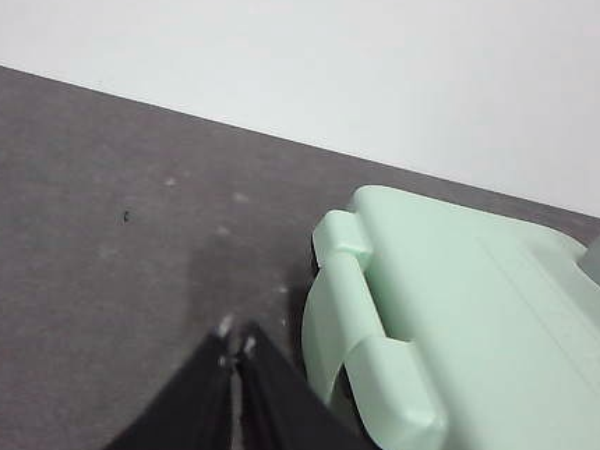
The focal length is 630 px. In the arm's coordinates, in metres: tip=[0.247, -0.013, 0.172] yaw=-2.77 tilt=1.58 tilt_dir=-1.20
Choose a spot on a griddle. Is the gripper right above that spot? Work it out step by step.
Griddle: at (505, 361)
Where the gripper would land: below the picture
Offset right in the picture ≈ 0.134 m
Offset up in the picture ≈ 0.123 m
Picture right, in the arm's axes = (cos(yaw), sin(yaw)) = (cos(-2.77), sin(-2.77)) = (-0.932, -0.363)
Picture up, in the arm's axes = (-sin(yaw), cos(yaw)) = (0.363, -0.932)
Move = offset right × picture right + offset up × picture up = 0.134 × (-0.932, -0.363) + 0.123 × (0.363, -0.932) = (-0.080, -0.163) m
Goal = tip + move = (0.247, -0.013) + (-0.080, -0.163) = (0.167, -0.176) m
Distance to move = √((-0.080)² + (-0.163)²) = 0.182 m
Lined up (within 0.02 m)? 0.182 ≥ 0.02, so no
